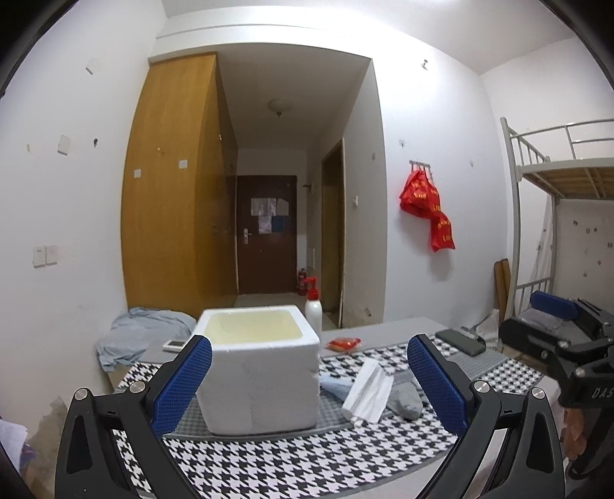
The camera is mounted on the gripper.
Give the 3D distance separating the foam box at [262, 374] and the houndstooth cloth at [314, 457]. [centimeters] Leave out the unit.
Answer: 15
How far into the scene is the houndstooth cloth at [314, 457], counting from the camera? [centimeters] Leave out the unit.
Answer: 25
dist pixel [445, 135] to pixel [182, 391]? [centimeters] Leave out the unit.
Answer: 223
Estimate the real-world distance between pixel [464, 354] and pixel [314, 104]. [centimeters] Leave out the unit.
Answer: 278
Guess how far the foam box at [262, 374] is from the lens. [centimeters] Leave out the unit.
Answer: 28
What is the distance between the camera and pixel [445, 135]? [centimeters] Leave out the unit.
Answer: 153
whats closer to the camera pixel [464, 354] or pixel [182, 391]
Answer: pixel [182, 391]
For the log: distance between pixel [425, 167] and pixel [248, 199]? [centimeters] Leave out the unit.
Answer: 301
